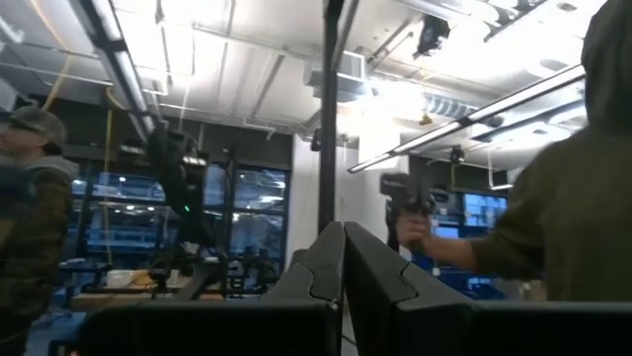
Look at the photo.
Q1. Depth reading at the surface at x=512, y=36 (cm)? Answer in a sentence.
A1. The surface at x=512, y=36 appears at a camera distance of 206 cm.

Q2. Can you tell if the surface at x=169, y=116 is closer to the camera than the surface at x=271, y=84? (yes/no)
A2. no

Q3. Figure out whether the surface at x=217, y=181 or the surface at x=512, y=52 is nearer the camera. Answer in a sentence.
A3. Of the surface at x=512, y=52 and the surface at x=217, y=181, the shallower in depth is the surface at x=512, y=52.

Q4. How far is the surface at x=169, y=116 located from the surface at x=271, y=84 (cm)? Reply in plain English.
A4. Straight-line distance, the surface at x=169, y=116 to the surface at x=271, y=84: 188 cm.

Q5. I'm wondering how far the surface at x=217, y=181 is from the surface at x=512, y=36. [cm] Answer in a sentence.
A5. A string stretched from the surface at x=512, y=36 to the surface at x=217, y=181 would measure 387 cm.

